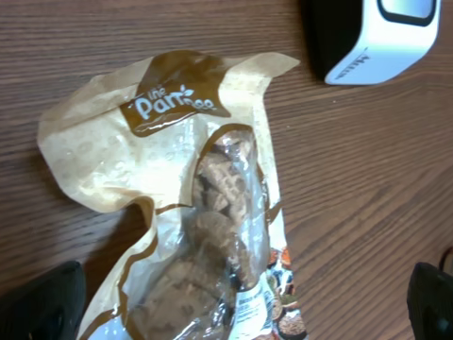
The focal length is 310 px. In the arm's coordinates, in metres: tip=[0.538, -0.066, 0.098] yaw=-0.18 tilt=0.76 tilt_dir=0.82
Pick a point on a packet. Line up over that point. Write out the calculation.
Packet: pixel (153, 141)
Spot straight below the gripper: (173, 254)
Error right in the image: about -0.014 m
Error up in the image: about 0.060 m
Image right, in the arm's axes = (cos(yaw), sin(yaw)) = (cos(-0.18), sin(-0.18)) = (0.984, -0.179)
Image up, in the arm's axes = (-sin(yaw), cos(yaw)) = (0.179, 0.984)
Move = error right * image right + error up * image up = -0.014 * (0.984, -0.179) + 0.060 * (0.179, 0.984) = (-0.003, 0.062) m
Goal = tip + move = (0.538, -0.066) + (-0.003, 0.062) = (0.535, -0.004) m
Length of the move = sqrt((-0.003)^2 + 0.062^2) = 0.062 m
Lined up before the move (within 0.02 m)? 0.062 >= 0.02, so no
